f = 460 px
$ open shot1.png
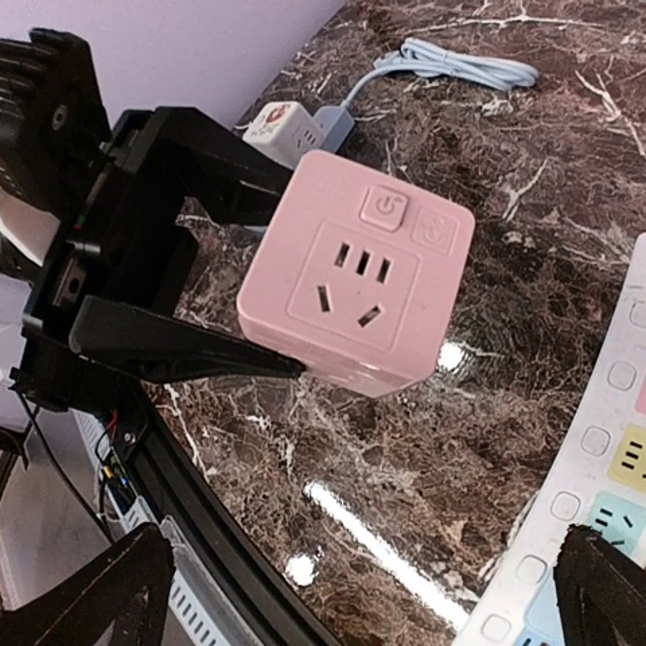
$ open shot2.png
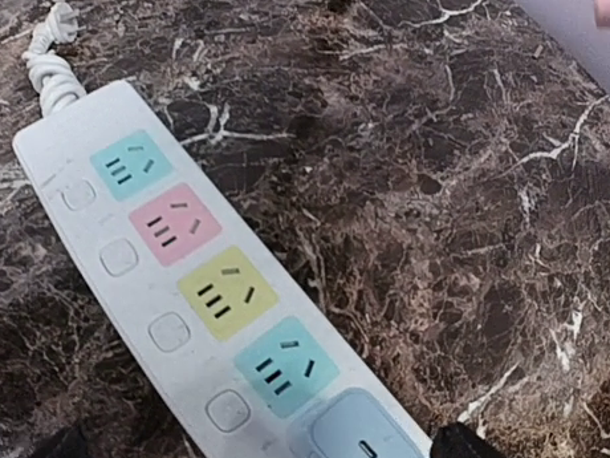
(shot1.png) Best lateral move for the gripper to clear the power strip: left.
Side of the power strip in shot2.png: left.
